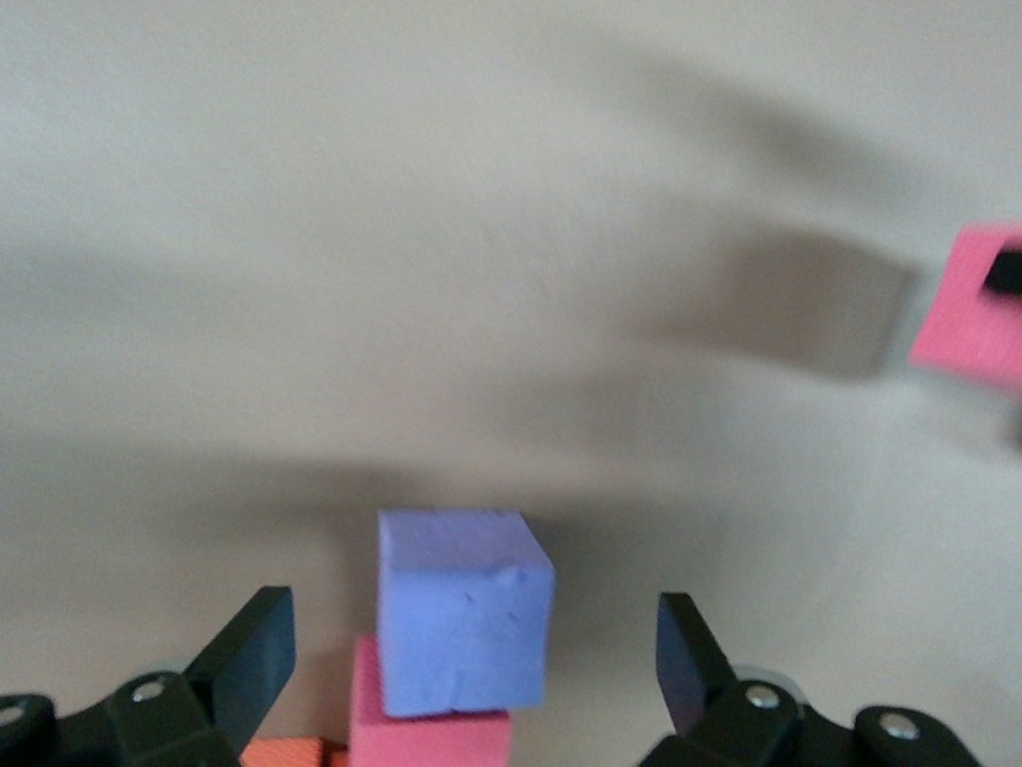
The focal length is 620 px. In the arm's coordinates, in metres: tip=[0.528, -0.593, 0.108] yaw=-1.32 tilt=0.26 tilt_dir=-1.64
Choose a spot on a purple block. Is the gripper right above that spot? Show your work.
Purple block: at (465, 608)
Spot straight below the gripper: (430, 491)
Gap right in the picture ≈ 0.004 m
Gap up in the picture ≈ -0.018 m
Picture right, in the arm's axes = (cos(yaw), sin(yaw)) = (cos(-1.32), sin(-1.32)) = (0.248, -0.969)
Picture up, in the arm's axes = (-sin(yaw), cos(yaw)) = (0.969, 0.248)
Move = gap right × picture right + gap up × picture up = 0.004 × (0.248, -0.969) + (-0.018) × (0.969, 0.248) = (-0.016, -0.008) m
Goal = tip + move = (0.528, -0.593) + (-0.016, -0.008) = (0.512, -0.601) m
Length of the move = √((-0.016)² + (-0.008)²) = 0.018 m
Lined up (within 0.02 m)? 0.018 < 0.02, so yes
